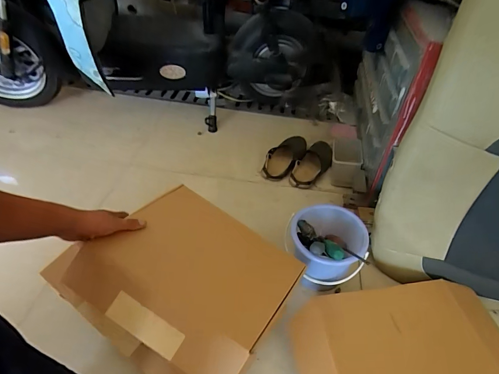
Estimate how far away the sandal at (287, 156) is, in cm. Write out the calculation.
Edges: (299, 136), (267, 179)
Real size ≈ 20.1 cm
Size in pixels = √((299 − 267)² + (179 − 136)²) = 54 px
Focal length ≈ 320 px
Depth = focal length × real size ÷ size in pixels = 320 × 20.1 ÷ 54 = 119.1 cm
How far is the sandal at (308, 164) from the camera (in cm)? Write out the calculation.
Edges: (329, 144), (294, 186)
Real size ≈ 20.2 cm
Size in pixels = √((329 − 294)² + (186 − 144)²) = 55 px
Depth = focal length × real size ÷ size in pixels = 320 × 20.2 ÷ 55 = 117.5 cm
